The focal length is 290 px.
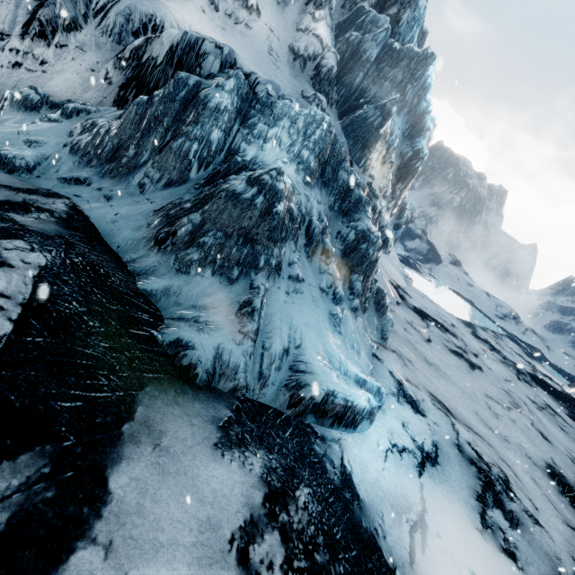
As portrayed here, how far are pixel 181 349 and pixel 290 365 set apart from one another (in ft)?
7.50

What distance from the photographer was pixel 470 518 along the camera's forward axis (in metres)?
6.27

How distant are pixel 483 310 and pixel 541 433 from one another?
39750 millimetres

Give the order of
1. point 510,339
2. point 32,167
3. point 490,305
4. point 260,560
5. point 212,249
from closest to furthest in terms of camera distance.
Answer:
point 260,560
point 212,249
point 32,167
point 510,339
point 490,305

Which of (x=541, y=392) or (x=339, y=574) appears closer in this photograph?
(x=339, y=574)

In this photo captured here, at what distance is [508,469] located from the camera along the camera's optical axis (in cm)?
844

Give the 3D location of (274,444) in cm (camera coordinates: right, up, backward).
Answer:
(-20, -239, -438)

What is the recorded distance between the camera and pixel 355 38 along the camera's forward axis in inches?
797

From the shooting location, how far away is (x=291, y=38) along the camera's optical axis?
1828 cm

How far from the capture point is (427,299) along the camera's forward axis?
2252cm

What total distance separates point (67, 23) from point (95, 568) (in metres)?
12.7

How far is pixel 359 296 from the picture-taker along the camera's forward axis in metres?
9.67

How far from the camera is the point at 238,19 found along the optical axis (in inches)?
621

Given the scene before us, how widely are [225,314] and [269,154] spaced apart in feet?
16.7

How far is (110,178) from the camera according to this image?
7.36 metres

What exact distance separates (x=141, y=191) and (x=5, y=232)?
3.72 meters

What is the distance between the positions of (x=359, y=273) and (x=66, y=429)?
27.1 ft

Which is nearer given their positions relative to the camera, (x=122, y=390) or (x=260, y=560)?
(x=260, y=560)

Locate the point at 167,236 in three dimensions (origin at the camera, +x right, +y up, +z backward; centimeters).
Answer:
(-265, 112, -635)

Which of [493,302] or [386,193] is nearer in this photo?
[386,193]

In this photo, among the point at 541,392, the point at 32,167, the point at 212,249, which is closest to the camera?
the point at 212,249

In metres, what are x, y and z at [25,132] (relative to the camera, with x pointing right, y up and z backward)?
(-6.58, 3.89, -7.22)

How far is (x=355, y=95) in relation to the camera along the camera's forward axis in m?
21.4
